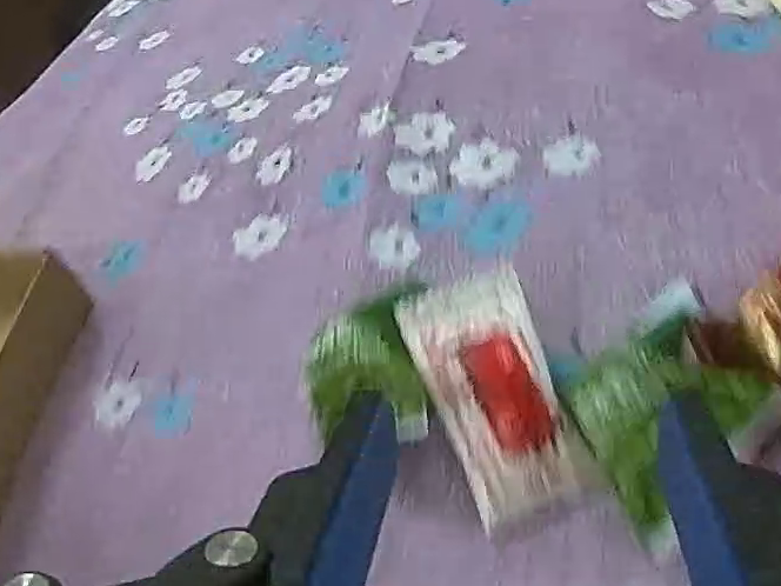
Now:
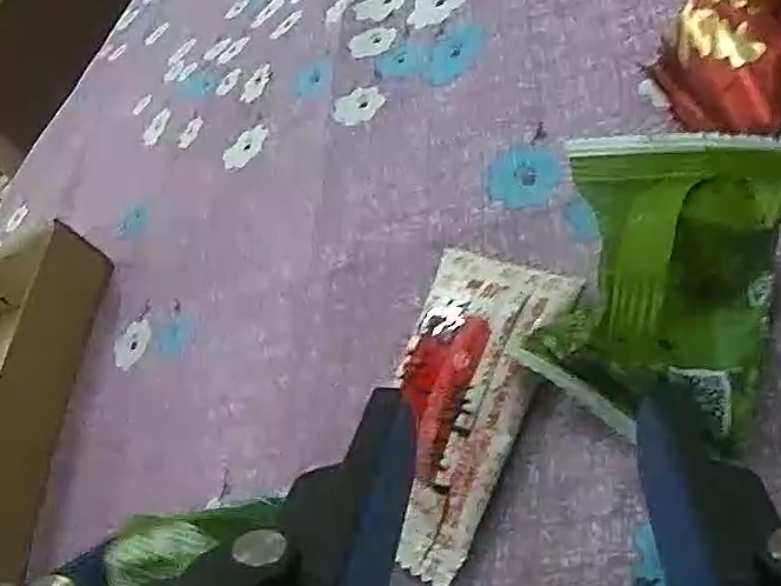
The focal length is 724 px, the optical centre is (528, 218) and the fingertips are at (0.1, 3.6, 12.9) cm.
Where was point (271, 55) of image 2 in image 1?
[293, 140]
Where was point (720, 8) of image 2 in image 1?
[773, 318]
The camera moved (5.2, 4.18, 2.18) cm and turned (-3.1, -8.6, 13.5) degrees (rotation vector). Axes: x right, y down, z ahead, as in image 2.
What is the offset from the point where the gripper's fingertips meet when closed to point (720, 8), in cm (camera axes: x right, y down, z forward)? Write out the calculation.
Match in image 1: (773, 318)
Lens distortion: small
Corrected for the turn = (773, 318) rotated by (3.1, 8.6, -13.5) degrees = (913, 207)
Shift in y = 207 − 8 = 199 px
Pixels from centre = 207 − 218 = -11 px
Depth = (focal length × move down − pixels from centre × move ahead) / shift = (724 × 4.18 − (-11) × 2.18) / 199 = (3026.32 − (-23.98)) / 199 = 3050.3 / 199 = 15.3 cm
Right of the camera ≈ 4.3 cm
Down from the camera ≈ -4.7 cm
Offset = (right, down, depth) − fingertips = (4.3, -4.7, 15.3) − (0.1, 3.6, 12.9) = (4.2, -8.3, 2.4) cm
Between the fingers? no
